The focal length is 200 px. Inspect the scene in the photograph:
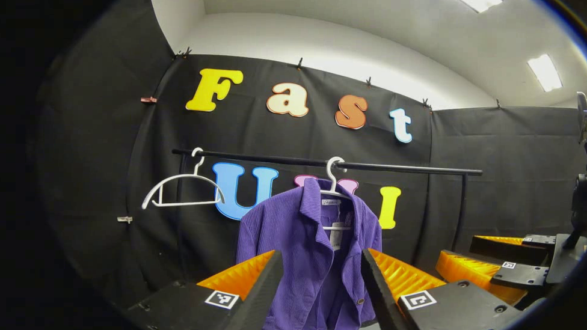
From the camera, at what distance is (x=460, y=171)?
0.34 meters

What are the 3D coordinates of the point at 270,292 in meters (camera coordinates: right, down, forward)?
(-0.020, 0.100, 0.106)

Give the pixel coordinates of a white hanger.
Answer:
[332,177]

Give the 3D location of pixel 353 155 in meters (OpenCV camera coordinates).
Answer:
(0.326, -0.060, 1.013)

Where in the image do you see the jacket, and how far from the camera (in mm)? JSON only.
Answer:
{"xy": [307, 261], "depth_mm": 369}

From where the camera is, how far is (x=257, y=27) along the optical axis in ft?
4.18

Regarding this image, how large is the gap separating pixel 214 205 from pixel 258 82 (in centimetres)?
78.5

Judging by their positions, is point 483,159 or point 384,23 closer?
point 483,159

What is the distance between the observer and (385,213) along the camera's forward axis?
0.96 m

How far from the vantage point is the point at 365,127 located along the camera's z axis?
104.9cm

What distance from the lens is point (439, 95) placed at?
126.8cm

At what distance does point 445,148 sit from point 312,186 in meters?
0.94

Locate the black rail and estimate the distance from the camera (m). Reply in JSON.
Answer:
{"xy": [408, 168], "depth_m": 0.386}

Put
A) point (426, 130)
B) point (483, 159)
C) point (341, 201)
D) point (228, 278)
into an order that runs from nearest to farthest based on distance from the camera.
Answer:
point (228, 278) < point (341, 201) < point (483, 159) < point (426, 130)

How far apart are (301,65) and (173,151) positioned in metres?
0.94

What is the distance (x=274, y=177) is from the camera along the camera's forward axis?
2.944 feet

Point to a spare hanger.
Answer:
(183, 191)

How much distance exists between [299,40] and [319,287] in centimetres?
176.5

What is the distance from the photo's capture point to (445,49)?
3.797 feet

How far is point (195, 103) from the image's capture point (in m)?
0.94

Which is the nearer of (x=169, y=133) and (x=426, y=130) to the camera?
(x=169, y=133)
